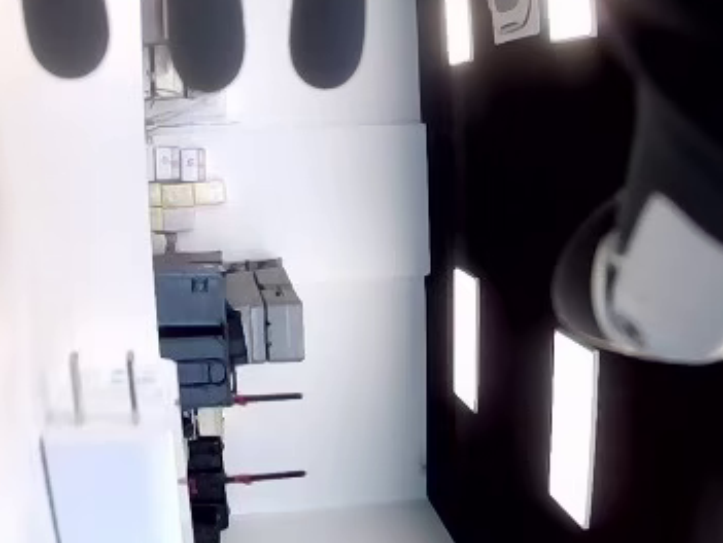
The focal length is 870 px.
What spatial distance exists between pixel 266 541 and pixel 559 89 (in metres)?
2.38

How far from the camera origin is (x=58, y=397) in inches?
7.39

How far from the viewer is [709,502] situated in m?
2.66

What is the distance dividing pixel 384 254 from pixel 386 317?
12.17 inches

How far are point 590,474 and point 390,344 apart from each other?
1333 mm

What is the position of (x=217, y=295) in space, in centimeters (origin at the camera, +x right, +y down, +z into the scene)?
(-52.6, 8.9, 314.8)

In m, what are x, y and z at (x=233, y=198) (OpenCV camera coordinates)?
(-0.584, -0.333, 3.937)

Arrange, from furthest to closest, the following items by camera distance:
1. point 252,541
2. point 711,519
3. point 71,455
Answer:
point 252,541
point 711,519
point 71,455

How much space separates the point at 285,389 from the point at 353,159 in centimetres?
114.2

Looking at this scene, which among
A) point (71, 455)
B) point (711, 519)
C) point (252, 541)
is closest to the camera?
point (71, 455)

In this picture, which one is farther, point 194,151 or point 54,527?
point 194,151

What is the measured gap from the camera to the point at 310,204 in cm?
403.1

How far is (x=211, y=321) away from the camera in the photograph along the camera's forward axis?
3.15 meters

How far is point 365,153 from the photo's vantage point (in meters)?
4.06

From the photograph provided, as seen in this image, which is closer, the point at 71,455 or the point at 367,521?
the point at 71,455

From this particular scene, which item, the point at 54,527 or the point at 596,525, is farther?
the point at 596,525

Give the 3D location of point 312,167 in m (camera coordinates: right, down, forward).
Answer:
(-0.229, -0.482, 4.007)

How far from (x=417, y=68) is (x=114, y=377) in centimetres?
408.3

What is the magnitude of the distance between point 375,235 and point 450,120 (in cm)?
65.9

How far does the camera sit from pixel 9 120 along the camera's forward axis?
0.498 ft

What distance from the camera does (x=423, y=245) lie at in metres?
4.20

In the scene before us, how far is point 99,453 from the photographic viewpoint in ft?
0.55

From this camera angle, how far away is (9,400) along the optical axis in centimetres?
14.5
